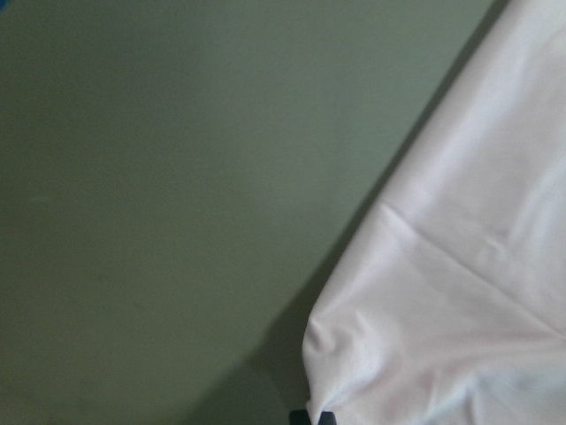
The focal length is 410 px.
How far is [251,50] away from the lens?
7.45 inches

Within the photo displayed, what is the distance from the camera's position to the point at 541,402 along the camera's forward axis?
20.2 cm

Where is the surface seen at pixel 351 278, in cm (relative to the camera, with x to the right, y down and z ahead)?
(3.1, 2.9, 19.0)

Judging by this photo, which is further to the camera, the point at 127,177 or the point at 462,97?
the point at 462,97

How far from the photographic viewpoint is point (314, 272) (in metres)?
0.19

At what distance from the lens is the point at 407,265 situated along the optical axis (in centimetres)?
19.7

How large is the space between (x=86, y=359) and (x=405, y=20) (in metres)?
0.21

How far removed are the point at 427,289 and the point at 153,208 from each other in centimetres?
13.4

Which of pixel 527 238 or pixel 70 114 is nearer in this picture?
pixel 70 114

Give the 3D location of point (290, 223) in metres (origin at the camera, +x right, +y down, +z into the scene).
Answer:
(0.003, 0.004, 0.189)

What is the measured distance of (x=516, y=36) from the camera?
0.675 feet

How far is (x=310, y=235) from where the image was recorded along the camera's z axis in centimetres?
19.0

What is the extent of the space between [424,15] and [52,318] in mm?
220

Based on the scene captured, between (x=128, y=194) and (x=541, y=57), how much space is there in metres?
0.21

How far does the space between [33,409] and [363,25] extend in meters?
0.23

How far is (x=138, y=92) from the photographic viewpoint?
183 mm

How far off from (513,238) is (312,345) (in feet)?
0.37

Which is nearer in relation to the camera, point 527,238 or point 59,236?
point 59,236

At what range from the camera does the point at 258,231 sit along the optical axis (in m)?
0.19

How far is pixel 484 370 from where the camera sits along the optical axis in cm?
19.4

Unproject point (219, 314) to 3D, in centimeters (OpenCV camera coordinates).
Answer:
(-2.8, 4.5, 18.4)
